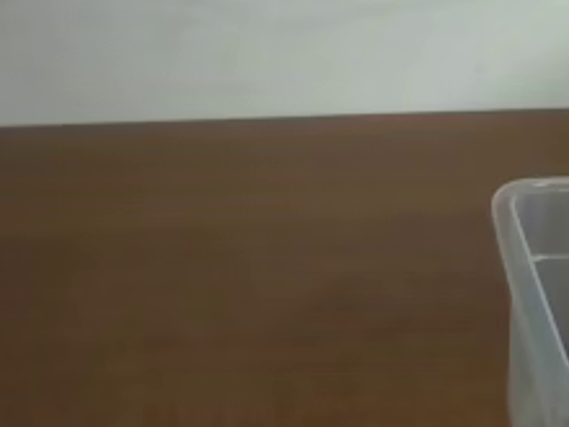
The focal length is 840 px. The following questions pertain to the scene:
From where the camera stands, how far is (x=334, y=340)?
1.317 ft

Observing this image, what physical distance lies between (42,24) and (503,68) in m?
0.320

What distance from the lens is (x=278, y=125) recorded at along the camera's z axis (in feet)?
2.039

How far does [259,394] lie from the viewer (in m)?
0.374

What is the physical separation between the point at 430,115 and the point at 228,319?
0.276 m

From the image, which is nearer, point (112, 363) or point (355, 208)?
point (112, 363)

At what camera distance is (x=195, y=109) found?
637 mm

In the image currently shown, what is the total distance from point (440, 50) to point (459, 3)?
1.45 inches

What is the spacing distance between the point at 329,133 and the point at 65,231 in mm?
194

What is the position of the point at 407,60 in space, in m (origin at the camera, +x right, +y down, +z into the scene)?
(0.091, -0.113, 0.616)

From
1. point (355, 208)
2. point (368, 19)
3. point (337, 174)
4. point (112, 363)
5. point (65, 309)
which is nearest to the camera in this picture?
point (112, 363)

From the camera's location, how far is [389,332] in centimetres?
40.3

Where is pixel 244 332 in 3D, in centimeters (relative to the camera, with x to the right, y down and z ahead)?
(-1.7, 5.6, 41.2)

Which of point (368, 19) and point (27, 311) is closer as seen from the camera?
point (27, 311)

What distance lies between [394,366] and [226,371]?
0.244ft

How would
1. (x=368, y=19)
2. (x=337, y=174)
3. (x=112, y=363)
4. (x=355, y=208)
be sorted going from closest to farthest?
(x=112, y=363)
(x=355, y=208)
(x=337, y=174)
(x=368, y=19)

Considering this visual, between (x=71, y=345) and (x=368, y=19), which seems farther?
(x=368, y=19)

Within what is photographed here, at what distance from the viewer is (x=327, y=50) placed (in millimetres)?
614

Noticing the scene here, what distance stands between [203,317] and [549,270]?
18.2 cm

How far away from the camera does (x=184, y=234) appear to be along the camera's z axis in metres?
0.497

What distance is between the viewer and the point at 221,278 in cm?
45.6

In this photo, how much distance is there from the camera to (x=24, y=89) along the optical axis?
2.071ft

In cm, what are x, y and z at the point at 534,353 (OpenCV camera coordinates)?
(7.4, 4.2, 24.2)
